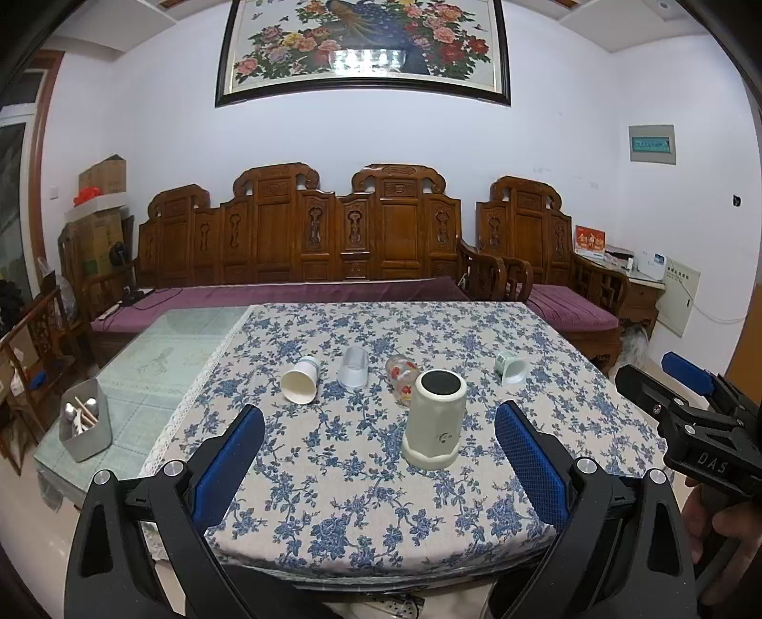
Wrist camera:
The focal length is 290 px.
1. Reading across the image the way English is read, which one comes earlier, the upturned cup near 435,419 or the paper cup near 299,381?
the paper cup
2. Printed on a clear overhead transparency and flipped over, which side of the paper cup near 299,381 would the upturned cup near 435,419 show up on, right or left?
left
